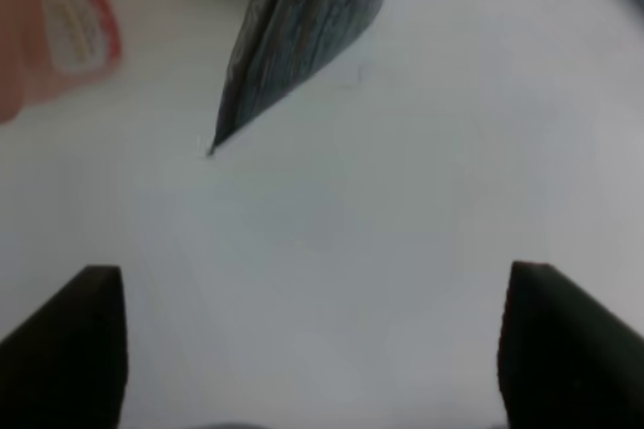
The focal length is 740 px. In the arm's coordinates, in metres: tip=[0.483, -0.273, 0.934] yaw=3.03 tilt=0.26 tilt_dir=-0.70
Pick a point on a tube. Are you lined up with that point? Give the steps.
Tube: at (302, 5)
Where the gripper would land: (406, 92)
Error right in the image ≈ -0.024 m
Error up in the image ≈ 0.044 m
Image right, in the arm's axes = (cos(yaw), sin(yaw)) = (cos(3.03), sin(3.03)) = (-0.994, 0.111)
Image up, in the arm's axes = (-sin(yaw), cos(yaw)) = (-0.111, -0.994)
Move = error right × image right + error up × image up = -0.024 × (-0.994, 0.111) + 0.044 × (-0.111, -0.994) = (0.019, -0.046) m
Target = tip + move = (0.483, -0.273) + (0.019, -0.046) = (0.502, -0.319) m
Distance to move = √(0.019² + (-0.046)²) = 0.050 m
Lined up (within 0.02 m)? 0.050 ≥ 0.02, so no
